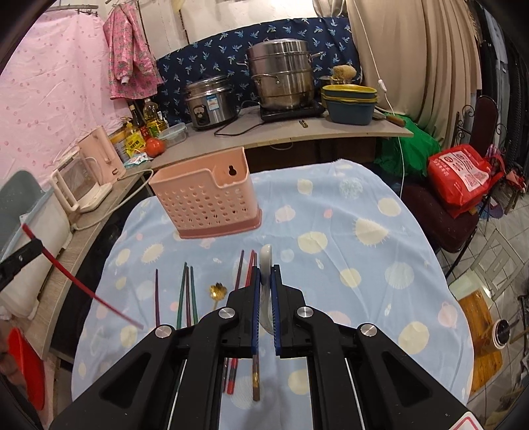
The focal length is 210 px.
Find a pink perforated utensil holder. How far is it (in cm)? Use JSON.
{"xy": [206, 194], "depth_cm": 34.5}
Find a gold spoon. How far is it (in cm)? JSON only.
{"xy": [217, 291], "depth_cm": 30.3}
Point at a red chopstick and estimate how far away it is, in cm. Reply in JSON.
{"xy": [157, 291], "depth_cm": 32.9}
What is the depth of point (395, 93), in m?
0.80
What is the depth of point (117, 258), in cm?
41.5
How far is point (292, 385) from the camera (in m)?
0.19
